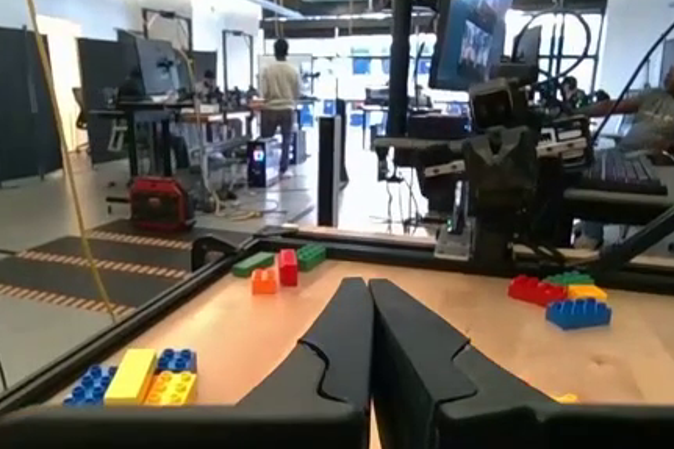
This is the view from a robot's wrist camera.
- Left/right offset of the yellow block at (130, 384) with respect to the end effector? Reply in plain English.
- The lateral offset of the yellow block at (130, 384) from the gripper fingertips is 0.155 metres to the left.
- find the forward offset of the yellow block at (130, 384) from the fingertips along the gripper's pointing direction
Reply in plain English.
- To be level with the yellow block at (130, 384), the gripper must still advance 0.227 metres.
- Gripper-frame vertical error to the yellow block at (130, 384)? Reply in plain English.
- For the arm to point straight at the yellow block at (130, 384), its up/down shift in the gripper's own frame is 0.195 metres down.
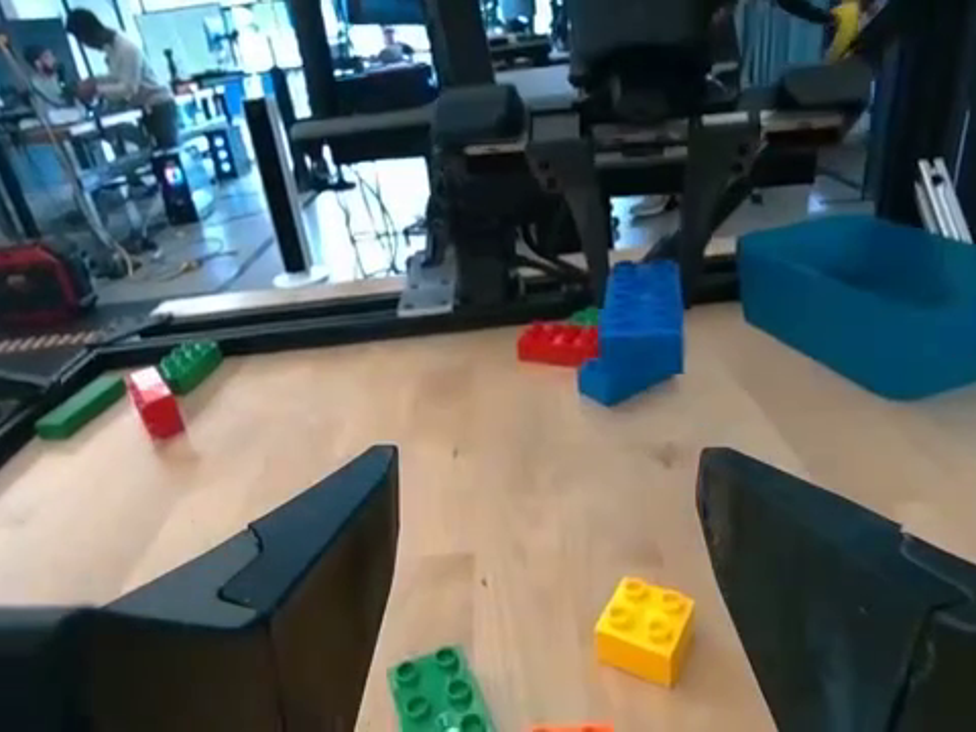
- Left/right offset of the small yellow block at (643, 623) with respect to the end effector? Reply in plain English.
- The lateral offset of the small yellow block at (643, 623) from the gripper fingertips is 0.052 metres to the right.
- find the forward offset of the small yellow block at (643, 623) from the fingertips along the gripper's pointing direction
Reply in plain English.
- To be level with the small yellow block at (643, 623), the gripper must still advance 0.120 metres.
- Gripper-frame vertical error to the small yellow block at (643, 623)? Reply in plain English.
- For the arm to point straight at the small yellow block at (643, 623), its up/down shift in the gripper's own frame is 0.132 metres down.
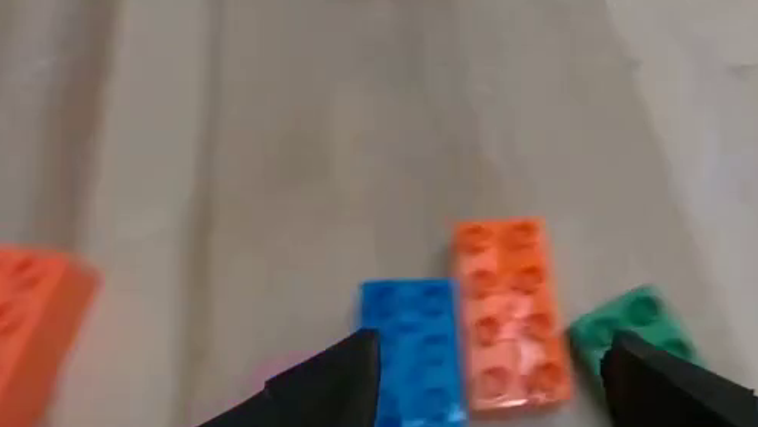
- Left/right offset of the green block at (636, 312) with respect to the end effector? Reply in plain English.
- The lateral offset of the green block at (636, 312) from the gripper fingertips is 0.051 metres to the right.
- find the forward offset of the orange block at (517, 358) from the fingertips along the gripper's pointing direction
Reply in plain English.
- To be level with the orange block at (517, 358), the gripper must still advance 0.038 metres.
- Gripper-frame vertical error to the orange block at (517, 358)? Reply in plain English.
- For the arm to point straight at the orange block at (517, 358), its up/down shift in the gripper's own frame is 0.026 metres down.
